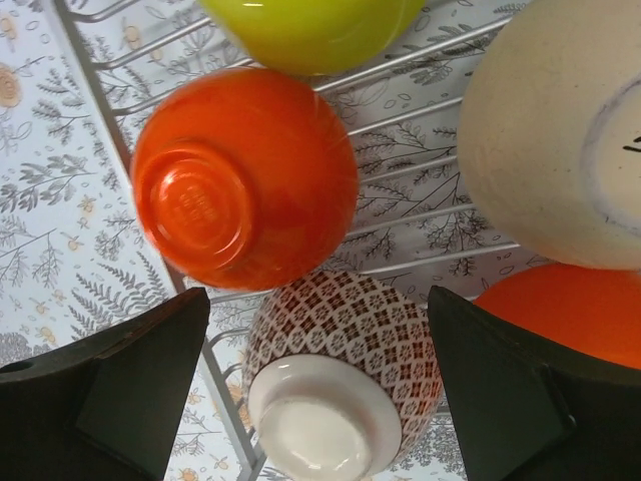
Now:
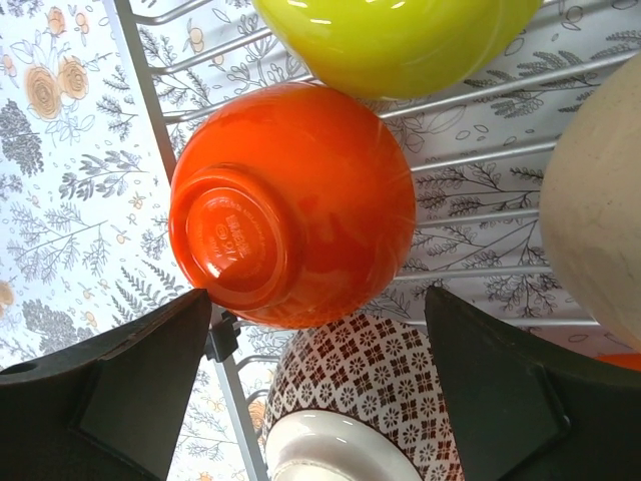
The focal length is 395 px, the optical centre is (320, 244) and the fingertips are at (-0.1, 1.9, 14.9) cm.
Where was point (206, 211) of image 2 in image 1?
[169, 184]
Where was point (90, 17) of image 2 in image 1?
[16, 22]
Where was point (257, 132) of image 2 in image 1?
[209, 110]
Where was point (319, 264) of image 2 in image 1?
[280, 222]
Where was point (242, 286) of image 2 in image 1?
[210, 249]
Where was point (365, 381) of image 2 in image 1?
[331, 323]
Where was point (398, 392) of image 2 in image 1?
[360, 328]
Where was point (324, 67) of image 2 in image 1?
[260, 47]
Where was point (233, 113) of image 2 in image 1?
[183, 96]
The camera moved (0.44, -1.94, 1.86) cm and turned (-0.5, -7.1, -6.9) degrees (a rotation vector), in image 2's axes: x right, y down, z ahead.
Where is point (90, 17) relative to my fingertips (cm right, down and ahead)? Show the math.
Match in image 1: (16, 22)
Lens distortion: small
With the camera's turn undone = (16, 22) rotated by (0.5, 7.1, 6.9) degrees = (112, 5)
Shift in x = 112 − 90 = 22 px
Pixels from centre = 112 − 320 = -208 px
Depth = (focal length × move right − pixels from centre × move ahead) / shift = (395 × 0.44 − (-208) × 1.86) / 22 = (173.8 − (-386.88)) / 22 = 560.68 / 22 = 25.5 cm
Right of the camera ≈ -15.1 cm
Down from the camera ≈ -14.9 cm
From the fingertips = (right, down, depth) − fingertips = (-15.1, -14.9, 25.5) − (-0.1, 1.9, 14.9) = (-15.0, -16.8, 10.6) cm
Between the fingers? no
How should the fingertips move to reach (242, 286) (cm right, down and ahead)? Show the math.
Match in image 1: (210, 249)
Lens distortion: small
With the camera's turn undone = (210, 249) rotated by (0.5, 7.1, 6.9) degrees = (262, 235)
Shift in y = 235 − 286 = -51 px
Pixels from centre = 235 − 244 = -9 px
Depth = (focal length × move down − pixels from centre × move ahead) / shift = (395 × (-1.94) − (-9) × 1.86) / (-51) = (-766.3 − (-16.74)) / (-51) = -749.56 / (-51) = 14.7 cm
Right of the camera = (x − centre x) × depth / focal length = (242 − 320) × 14.7 / 395 = -2.9 cm
Down from the camera = (y − centre y) × depth / focal length = (286 − 244) × 14.7 / 395 = 1.6 cm
From the fingertips = (right, down, depth) − fingertips = (-2.9, 1.6, 14.7) − (-0.1, 1.9, 14.9) = (-2.8, -0.3, -0.2) cm
Between the fingers? maybe
